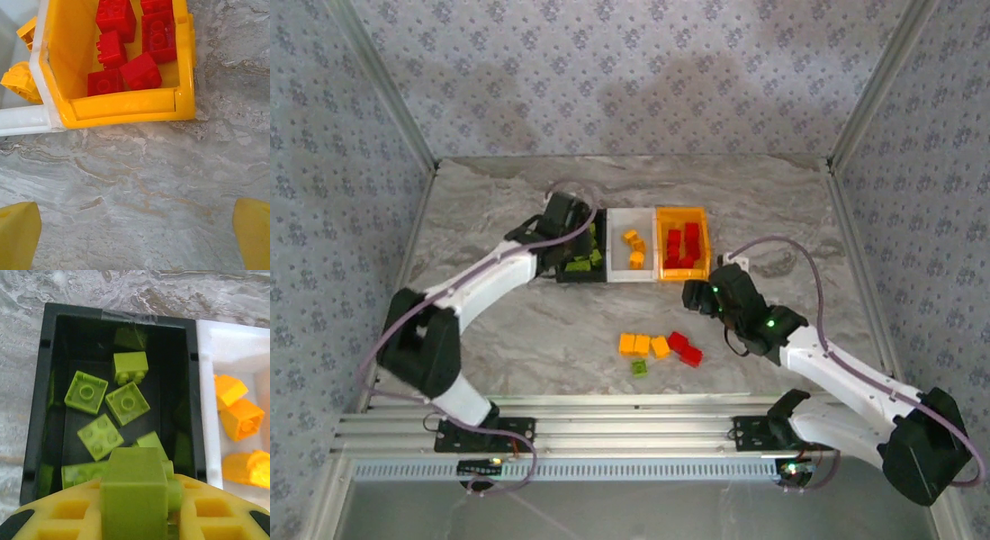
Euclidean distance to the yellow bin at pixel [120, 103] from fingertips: 12.6 centimetres.
